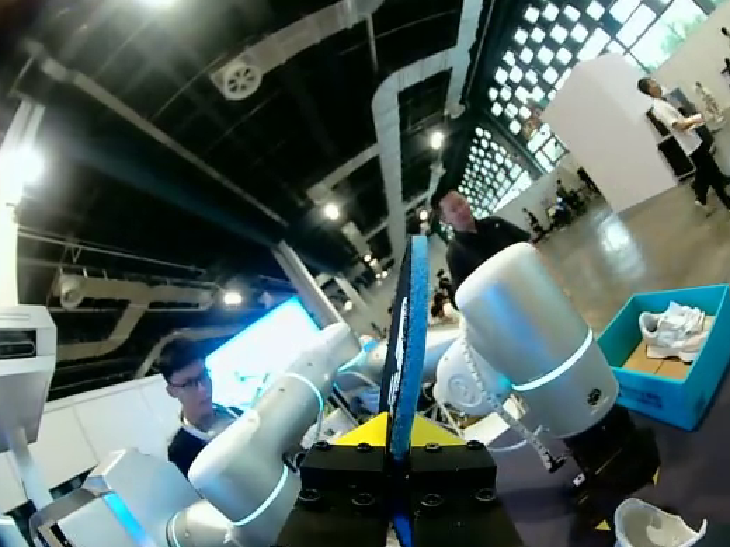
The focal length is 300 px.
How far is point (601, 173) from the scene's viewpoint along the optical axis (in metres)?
4.160

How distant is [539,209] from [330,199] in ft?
17.502

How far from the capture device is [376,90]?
4.922 metres

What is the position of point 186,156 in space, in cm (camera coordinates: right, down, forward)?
(-298.0, -198.5, 395.9)

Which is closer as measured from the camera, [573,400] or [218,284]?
[573,400]

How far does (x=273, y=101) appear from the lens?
13.588 ft

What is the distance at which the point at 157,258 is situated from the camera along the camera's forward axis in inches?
193.49

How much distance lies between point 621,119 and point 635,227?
194.6 cm

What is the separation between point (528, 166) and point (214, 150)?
7.106 m

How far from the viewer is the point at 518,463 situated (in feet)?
1.981

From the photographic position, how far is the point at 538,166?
6.285m

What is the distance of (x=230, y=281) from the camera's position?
682.3 centimetres

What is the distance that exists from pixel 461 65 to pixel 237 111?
4.591 metres

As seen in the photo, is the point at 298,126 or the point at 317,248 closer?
the point at 298,126

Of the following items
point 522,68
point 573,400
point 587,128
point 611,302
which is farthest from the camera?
point 522,68

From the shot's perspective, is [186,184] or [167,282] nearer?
[186,184]

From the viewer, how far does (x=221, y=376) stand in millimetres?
1673

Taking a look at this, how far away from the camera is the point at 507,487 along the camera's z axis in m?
0.545

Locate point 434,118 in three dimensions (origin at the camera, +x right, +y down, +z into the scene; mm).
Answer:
(1542, -3777, 6284)

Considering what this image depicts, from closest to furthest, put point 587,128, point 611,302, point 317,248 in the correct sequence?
point 611,302, point 587,128, point 317,248

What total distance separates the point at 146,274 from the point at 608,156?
9.196 metres

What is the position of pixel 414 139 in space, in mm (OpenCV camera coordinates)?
(1130, -3322, 6677)

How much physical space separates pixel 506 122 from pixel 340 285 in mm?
6232
